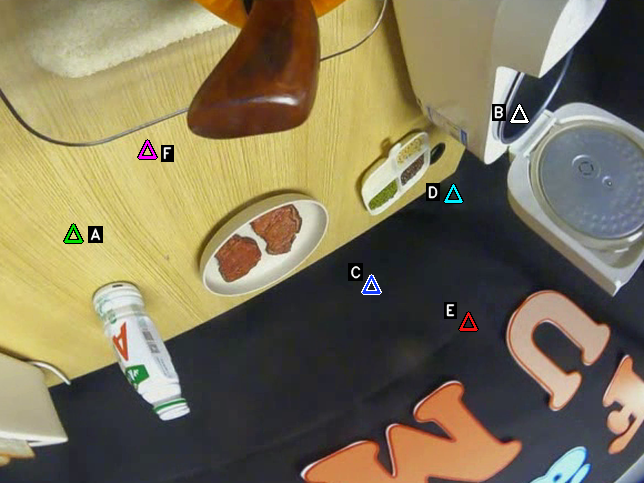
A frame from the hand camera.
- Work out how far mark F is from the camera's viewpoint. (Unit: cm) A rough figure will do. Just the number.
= 26
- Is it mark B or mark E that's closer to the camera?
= mark B
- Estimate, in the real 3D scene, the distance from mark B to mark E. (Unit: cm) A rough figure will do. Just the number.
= 50
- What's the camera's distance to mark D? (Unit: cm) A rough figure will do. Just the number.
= 91
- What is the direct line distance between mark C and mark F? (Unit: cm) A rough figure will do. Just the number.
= 59
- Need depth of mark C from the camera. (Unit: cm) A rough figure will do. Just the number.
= 76
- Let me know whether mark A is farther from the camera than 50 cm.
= no
